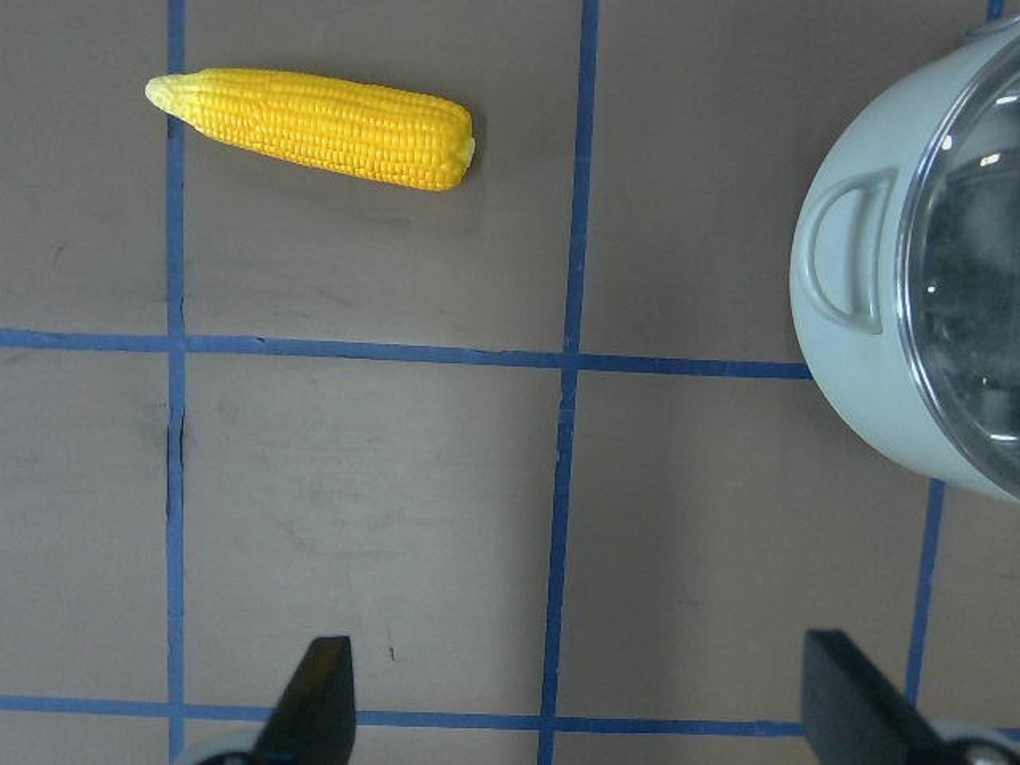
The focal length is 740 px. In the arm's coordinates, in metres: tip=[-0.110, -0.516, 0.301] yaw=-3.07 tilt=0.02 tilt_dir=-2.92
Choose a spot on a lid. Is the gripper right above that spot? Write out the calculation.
Lid: pixel (982, 357)
Spot straight below the gripper: (525, 428)
Gap right in the picture: about 0.254 m
Gap up in the picture: about 0.044 m
Picture right, in the arm's axes = (cos(yaw), sin(yaw)) = (cos(-3.07), sin(-3.07)) = (-0.997, -0.072)
Picture up, in the arm's axes = (-sin(yaw), cos(yaw)) = (0.072, -0.997)
Move = gap right * picture right + gap up * picture up = 0.254 * (-0.997, -0.072) + 0.044 * (0.072, -0.997) = (-0.250, -0.062) m
Target = tip + move = (-0.110, -0.516) + (-0.250, -0.062) = (-0.360, -0.578) m
Distance to move = sqrt((-0.250)^2 + (-0.062)^2) = 0.258 m
Lined up (within 0.02 m)? 0.258 >= 0.02, so no
